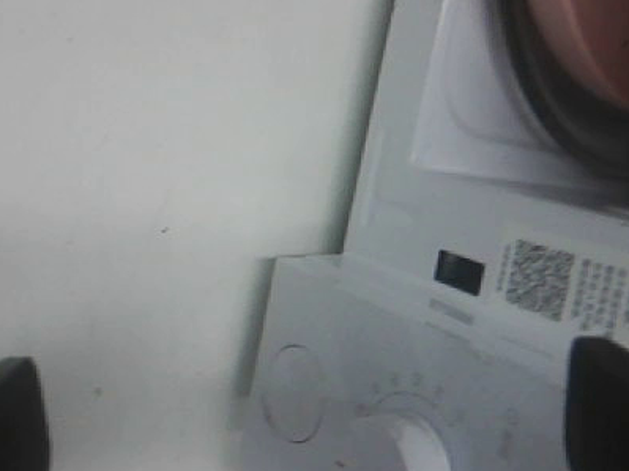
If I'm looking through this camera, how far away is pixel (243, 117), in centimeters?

30.6 cm.

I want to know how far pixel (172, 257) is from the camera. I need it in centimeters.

30.4 cm.

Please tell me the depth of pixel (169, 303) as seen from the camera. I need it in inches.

12.2 in.

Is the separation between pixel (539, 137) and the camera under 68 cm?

Yes.

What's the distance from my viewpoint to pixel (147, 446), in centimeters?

32.1 cm.

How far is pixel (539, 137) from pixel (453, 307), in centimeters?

12.4 cm.

